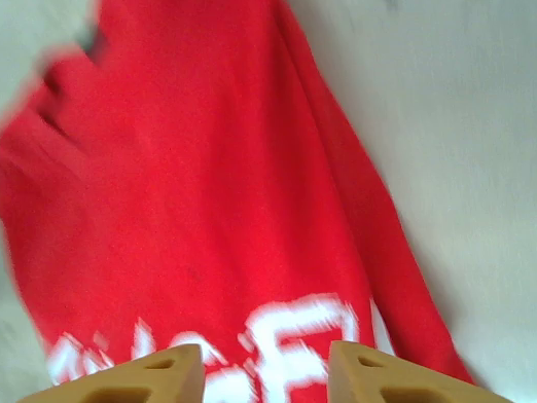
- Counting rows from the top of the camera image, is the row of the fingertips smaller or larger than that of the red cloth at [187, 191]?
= larger
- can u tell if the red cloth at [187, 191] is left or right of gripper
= left
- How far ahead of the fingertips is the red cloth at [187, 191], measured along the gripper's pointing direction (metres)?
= 0.105
